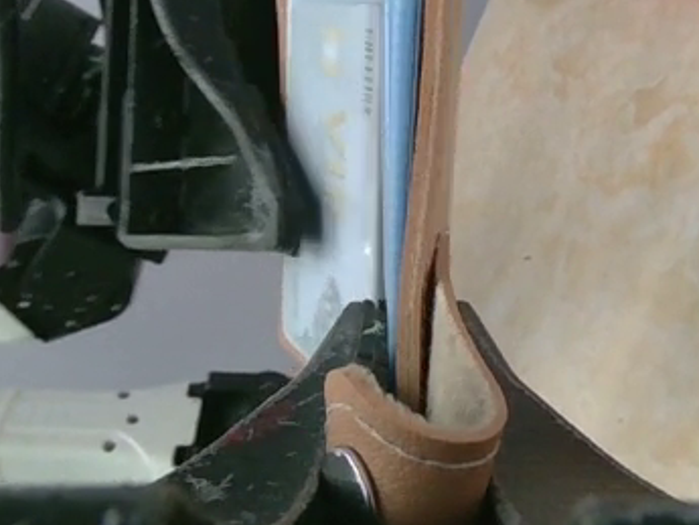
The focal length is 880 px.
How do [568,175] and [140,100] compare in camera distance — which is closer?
[140,100]

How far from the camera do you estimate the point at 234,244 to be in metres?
0.23

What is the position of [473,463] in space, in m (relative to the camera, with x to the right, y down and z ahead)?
(0.012, 0.018, 0.082)

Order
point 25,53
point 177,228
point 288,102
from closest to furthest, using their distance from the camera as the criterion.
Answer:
point 288,102 < point 177,228 < point 25,53

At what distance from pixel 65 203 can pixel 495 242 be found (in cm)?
32.5

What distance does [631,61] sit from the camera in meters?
0.52

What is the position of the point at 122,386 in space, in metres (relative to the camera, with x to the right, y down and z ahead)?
(-0.205, 0.111, 0.837)

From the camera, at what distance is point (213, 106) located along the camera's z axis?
0.23m

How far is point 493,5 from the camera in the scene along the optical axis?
774mm

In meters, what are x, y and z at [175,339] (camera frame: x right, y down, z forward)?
(-0.159, 0.070, 0.842)

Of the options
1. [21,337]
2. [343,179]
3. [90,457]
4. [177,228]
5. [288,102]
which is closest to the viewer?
[343,179]

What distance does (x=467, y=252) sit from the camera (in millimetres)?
645

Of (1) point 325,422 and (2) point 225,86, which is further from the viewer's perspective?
(2) point 225,86

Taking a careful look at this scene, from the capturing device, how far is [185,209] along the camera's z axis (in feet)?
0.85

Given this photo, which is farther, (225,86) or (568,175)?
(568,175)

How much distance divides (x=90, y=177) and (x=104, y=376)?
0.50 meters

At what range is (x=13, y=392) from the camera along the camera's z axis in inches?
21.21

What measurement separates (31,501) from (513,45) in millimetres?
702

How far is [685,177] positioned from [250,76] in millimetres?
259

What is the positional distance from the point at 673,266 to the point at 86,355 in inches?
22.46

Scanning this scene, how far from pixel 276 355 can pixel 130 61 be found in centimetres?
62.0

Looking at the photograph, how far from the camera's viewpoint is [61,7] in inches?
13.12

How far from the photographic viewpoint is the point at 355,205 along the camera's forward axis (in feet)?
0.64
